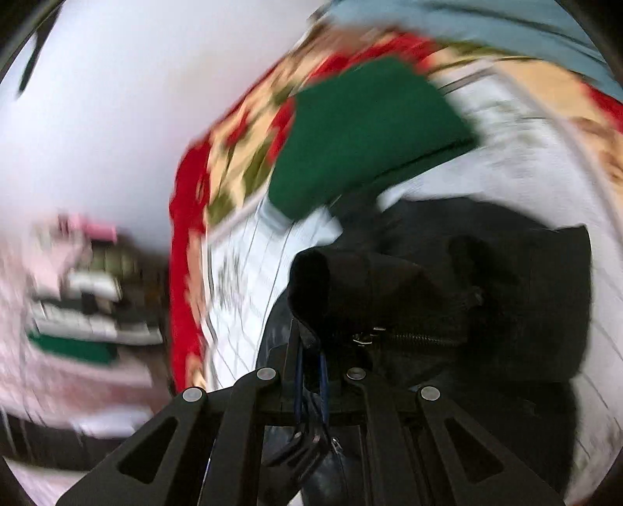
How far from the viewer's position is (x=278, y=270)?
1.937ft

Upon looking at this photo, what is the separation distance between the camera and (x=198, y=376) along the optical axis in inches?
30.01

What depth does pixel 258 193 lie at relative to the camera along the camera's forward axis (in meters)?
0.73

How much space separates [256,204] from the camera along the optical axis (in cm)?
72.5

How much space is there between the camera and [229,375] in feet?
2.08

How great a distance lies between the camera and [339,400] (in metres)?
0.07

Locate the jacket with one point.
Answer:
(486, 280)

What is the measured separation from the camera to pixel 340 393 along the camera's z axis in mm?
71

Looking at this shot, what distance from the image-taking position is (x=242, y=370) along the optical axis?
1.968ft

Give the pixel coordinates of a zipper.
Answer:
(412, 340)
